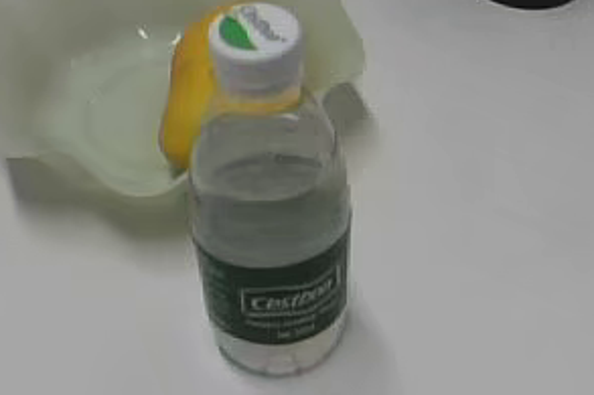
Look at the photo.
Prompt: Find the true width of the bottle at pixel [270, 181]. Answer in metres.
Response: about 0.058 metres

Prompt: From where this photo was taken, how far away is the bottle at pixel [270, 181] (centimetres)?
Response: about 35.3 centimetres

